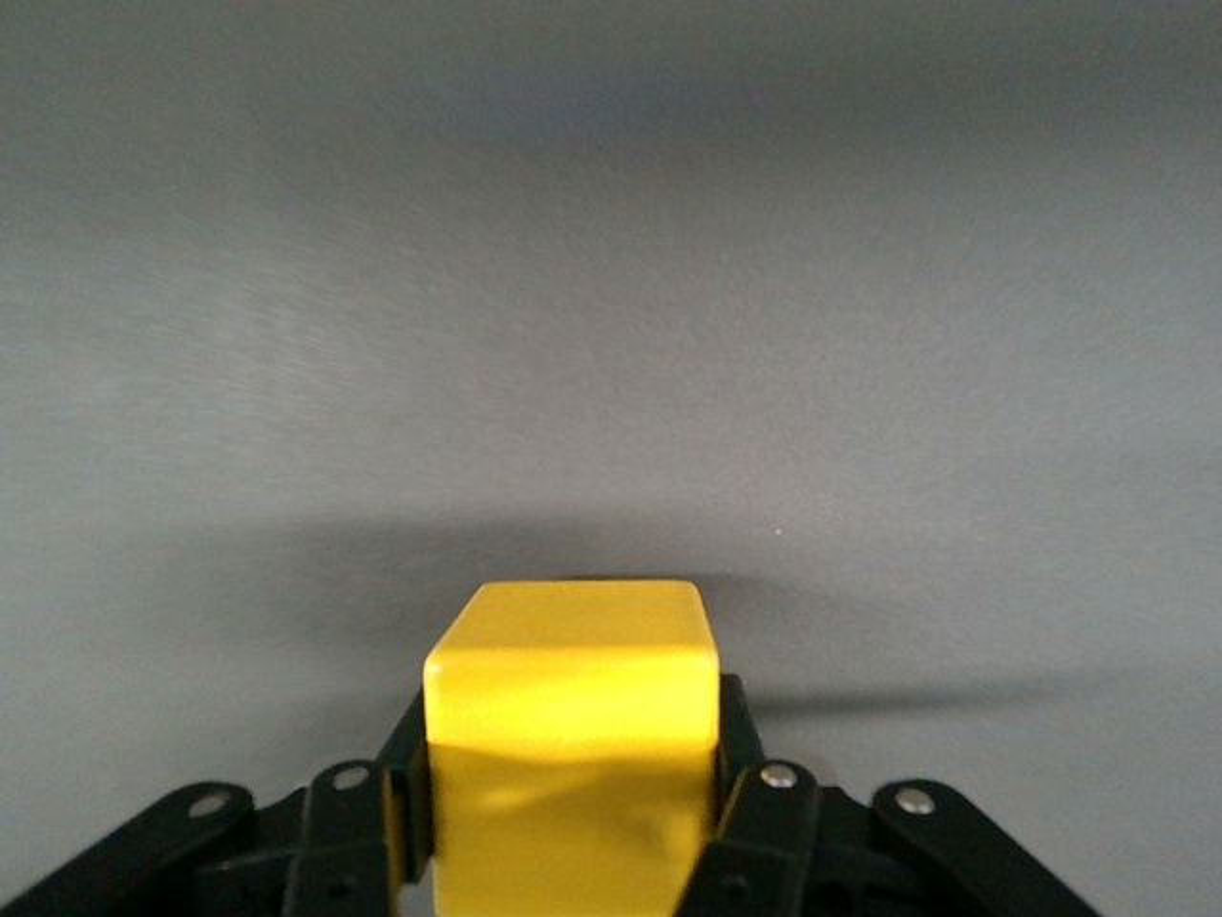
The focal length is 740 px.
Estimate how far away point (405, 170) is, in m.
0.184
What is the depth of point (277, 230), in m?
0.186
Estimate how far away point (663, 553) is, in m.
0.187
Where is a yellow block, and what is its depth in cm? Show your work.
Position in the image: (569, 692)
Opposite edges: (430, 748), (713, 748)
Size in the image = 713 - 430 = 283 px
Actual size ~ 4.7 cm
Distance from the camera = focal length * actual size / size in the image = 740 * 4.7 / 283 = 12.3 cm
